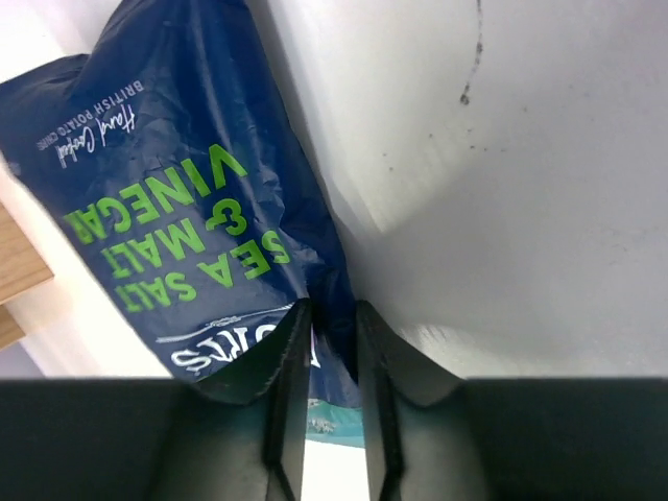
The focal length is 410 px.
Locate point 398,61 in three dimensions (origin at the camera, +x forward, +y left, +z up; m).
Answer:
(0.101, -0.015, 0.048)

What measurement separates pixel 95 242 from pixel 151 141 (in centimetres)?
5.1

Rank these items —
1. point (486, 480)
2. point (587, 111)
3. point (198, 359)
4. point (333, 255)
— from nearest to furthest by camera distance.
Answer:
point (486, 480), point (587, 111), point (333, 255), point (198, 359)

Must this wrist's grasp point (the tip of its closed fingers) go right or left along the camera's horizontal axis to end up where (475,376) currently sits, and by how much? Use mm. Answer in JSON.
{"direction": "right", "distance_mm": 47}

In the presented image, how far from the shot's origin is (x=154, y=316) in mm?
161

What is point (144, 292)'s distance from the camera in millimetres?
156

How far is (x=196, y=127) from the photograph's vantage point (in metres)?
0.12

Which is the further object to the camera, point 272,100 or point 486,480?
point 272,100

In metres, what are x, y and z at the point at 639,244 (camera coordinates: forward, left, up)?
(0.088, -0.066, 0.002)

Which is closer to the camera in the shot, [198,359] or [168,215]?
[168,215]

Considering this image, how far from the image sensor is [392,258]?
0.13 meters

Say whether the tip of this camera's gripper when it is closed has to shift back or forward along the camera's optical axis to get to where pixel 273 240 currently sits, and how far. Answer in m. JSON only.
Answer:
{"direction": "back", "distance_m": 0.019}

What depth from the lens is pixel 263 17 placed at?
0.387 ft

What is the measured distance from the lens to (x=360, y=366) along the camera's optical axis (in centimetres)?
13.4

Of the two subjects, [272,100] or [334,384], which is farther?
[334,384]

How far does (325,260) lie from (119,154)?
0.07m

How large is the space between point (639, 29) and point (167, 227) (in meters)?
0.13

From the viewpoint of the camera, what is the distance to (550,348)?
112 millimetres

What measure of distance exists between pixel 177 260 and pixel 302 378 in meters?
0.06

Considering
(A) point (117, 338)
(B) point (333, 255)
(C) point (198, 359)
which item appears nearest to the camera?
(B) point (333, 255)

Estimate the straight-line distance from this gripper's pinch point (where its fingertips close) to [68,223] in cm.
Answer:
10.3

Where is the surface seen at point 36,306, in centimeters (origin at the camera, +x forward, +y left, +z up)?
(50.7, 37.9, -6.4)

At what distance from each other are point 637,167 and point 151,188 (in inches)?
5.15

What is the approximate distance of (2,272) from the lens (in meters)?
0.36

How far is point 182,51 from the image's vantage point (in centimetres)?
11.5

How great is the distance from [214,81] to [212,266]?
2.37 inches

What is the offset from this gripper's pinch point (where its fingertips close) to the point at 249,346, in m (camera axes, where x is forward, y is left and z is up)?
(0.006, 0.032, -0.015)
